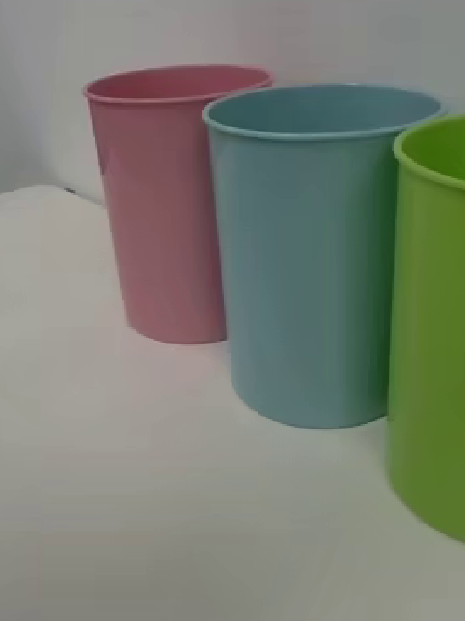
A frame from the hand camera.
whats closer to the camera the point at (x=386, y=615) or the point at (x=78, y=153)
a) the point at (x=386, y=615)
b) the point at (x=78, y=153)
a
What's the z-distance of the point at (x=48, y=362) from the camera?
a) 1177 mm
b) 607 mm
b
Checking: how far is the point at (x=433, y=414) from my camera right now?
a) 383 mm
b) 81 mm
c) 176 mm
a
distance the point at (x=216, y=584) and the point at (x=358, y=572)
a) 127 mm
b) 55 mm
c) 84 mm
c
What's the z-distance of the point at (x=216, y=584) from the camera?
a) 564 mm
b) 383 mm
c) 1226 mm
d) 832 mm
b
